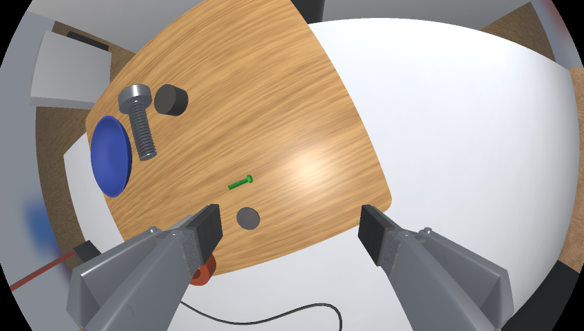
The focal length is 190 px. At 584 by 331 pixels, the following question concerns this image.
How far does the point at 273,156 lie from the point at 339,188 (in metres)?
0.062

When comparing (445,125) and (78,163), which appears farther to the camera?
(78,163)

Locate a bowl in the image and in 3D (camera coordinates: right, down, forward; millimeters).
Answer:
(111,156), at (-232, -12, 168)

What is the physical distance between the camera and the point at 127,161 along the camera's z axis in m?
0.145

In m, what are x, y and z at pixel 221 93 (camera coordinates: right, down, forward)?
(-0.063, -0.064, 0.155)

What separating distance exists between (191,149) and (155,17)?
519mm

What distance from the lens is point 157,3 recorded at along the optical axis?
27.8cm

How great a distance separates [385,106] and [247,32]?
14.3 cm

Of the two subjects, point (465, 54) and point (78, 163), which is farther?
point (78, 163)

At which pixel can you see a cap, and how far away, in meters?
(171,100), 0.137 meters

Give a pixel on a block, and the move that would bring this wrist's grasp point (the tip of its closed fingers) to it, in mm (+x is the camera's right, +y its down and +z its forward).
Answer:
(93, 248), offset (-375, 117, 68)

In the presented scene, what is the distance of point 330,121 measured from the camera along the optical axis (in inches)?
6.01

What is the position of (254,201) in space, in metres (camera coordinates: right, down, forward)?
(-0.033, 0.031, 0.165)

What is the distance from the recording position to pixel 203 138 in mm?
161

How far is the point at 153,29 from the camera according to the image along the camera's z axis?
0.367m

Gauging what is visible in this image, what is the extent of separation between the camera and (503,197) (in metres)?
0.147

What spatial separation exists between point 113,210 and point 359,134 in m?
0.325

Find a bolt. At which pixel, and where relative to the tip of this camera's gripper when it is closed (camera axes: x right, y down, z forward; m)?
(241, 182), offset (-0.042, -0.025, 0.032)

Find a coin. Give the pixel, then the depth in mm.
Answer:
[248, 218], 165 mm

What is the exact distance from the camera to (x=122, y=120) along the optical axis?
165mm

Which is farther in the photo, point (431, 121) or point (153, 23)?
point (153, 23)

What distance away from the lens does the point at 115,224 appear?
0.187 meters
